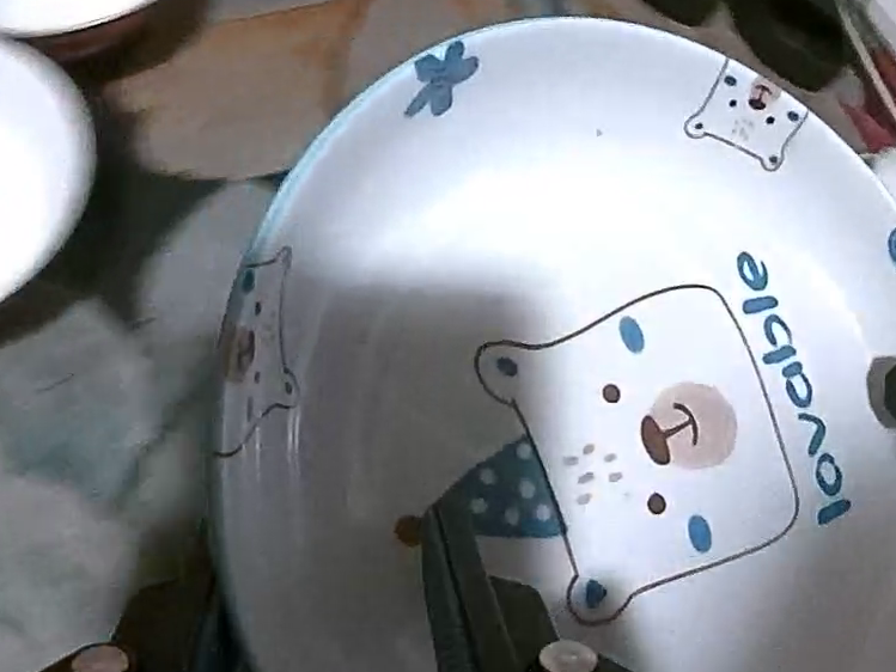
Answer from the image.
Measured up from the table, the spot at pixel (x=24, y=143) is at 3.2 cm.
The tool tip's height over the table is 10.5 cm.
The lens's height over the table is 23.6 cm.
